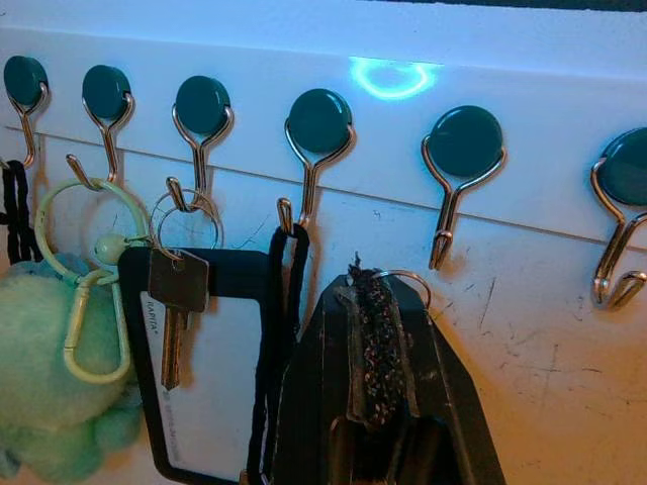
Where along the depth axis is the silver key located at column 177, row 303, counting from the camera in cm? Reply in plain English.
Approximately 13.9 centimetres.

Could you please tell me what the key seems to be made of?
Silvery metal

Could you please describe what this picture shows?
A row of metal hooks with round teal tops on a white surface holds a fluffy green charm, a key and a black-framed badge holder, while a black gripper in front holds a dark speckled strap with a metal ring.

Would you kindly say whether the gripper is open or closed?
Closed on a speckled strap

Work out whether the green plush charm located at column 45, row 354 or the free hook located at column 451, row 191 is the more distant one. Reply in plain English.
The green plush charm is the farther one.

